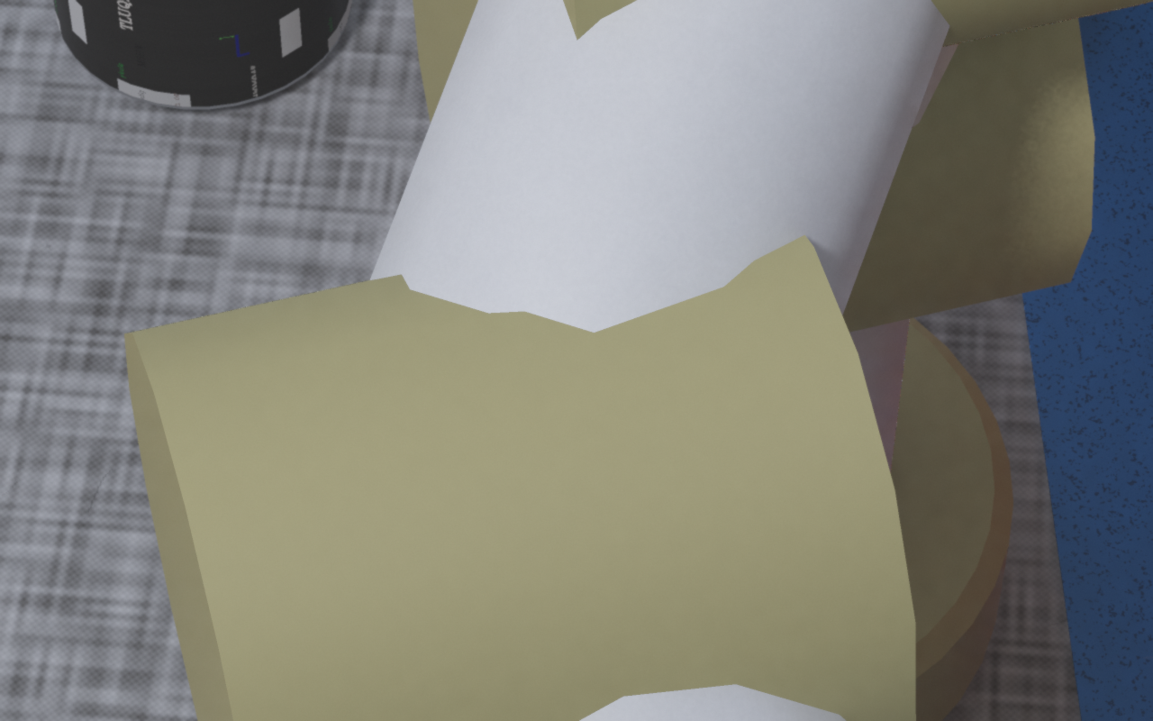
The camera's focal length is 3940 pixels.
How much distance separates the camera from the spot at pixel [909, 149]? Roughly is fine.
Answer: 634 mm
Between the spot at pixel [882, 287] and the spot at pixel [82, 61], which is nearer the lens?
Answer: the spot at pixel [882, 287]
Tell me how far into the scene the spot at pixel [284, 50] sits, measured from the camera. Roughly is fine.
Answer: 848 mm
Tell me how far into the scene the spot at pixel [1022, 351] sits, measured from the camera. Roughly is fine.
Answer: 822 mm
What's the depth to the spot at pixel [155, 13]? Roughly is fine.
Answer: 830 mm
Give me the range from the camera to the spot at pixel [681, 315]. Roughly is fine.
Answer: 544 mm
Let me check the distance from the spot at pixel [284, 50] to the spot at pixel [82, 61]. Roughly is fine.
Answer: 46 mm
